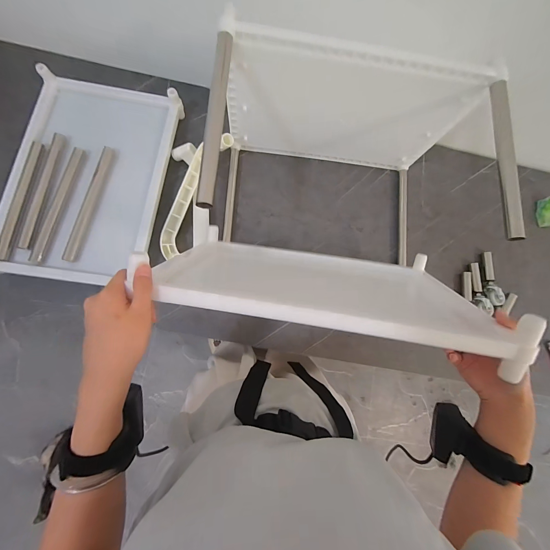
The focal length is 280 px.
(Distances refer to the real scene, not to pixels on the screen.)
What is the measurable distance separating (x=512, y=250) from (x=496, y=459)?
2.025 ft

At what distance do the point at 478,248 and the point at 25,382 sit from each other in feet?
5.750

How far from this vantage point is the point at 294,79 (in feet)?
1.517

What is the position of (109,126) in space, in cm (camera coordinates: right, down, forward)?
(-36.5, -32.9, 61.1)

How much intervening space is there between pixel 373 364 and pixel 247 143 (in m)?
0.581

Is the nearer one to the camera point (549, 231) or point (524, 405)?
point (524, 405)

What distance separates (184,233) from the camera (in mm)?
604

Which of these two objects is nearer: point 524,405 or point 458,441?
point 524,405

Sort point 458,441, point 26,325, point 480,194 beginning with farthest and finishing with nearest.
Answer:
1. point 26,325
2. point 480,194
3. point 458,441

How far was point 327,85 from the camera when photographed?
0.471 m

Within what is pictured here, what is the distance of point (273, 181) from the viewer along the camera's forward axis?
663 millimetres

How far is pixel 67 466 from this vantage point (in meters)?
0.276

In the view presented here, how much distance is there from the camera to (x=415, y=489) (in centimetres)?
120.6

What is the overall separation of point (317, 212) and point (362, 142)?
0.611 feet

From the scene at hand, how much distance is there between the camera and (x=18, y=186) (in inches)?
22.28

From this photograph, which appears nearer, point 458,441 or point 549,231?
point 458,441

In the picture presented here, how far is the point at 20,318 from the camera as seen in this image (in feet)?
3.900

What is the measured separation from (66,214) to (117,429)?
483mm

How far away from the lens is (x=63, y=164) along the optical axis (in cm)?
58.8

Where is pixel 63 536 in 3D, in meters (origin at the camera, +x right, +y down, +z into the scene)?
(-0.200, 0.247, 0.275)

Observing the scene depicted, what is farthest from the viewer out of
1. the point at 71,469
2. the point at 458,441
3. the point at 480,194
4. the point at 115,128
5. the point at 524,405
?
the point at 480,194

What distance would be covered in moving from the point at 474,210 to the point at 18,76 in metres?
1.165

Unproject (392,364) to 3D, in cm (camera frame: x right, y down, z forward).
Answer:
(26.4, 19.9, 61.4)
